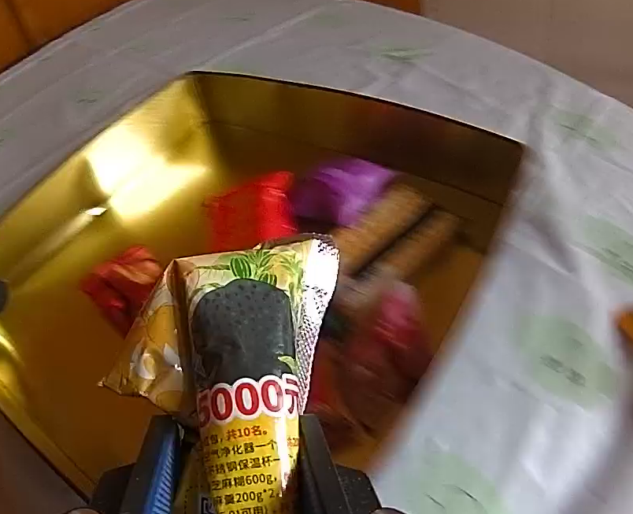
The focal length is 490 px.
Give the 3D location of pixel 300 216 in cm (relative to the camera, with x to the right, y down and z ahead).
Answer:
(-1.0, -2.5, 29.3)

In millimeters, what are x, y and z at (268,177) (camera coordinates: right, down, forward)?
(-29, -50, 300)

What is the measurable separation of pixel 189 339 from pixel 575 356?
0.685 feet

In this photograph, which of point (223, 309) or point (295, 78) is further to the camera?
point (295, 78)

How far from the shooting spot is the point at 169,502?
91mm

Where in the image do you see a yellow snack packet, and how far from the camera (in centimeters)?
(244,332), 10.7 centimeters

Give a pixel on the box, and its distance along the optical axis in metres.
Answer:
(323, 120), 0.335 metres

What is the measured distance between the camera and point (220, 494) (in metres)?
0.092

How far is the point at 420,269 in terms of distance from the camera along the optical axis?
25.7 centimetres

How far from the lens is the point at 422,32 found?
1.539 ft

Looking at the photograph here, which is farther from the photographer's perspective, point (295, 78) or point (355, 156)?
point (295, 78)

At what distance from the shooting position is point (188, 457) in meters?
0.106

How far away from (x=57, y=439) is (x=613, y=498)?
28.9cm

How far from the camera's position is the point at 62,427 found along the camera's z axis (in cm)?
22.4

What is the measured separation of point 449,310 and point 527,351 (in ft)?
0.159

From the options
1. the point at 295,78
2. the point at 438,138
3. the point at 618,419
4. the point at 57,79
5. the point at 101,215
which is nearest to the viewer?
the point at 618,419

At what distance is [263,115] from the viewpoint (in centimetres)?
36.2

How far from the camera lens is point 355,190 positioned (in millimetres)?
277

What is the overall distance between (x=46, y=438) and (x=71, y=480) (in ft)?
0.265
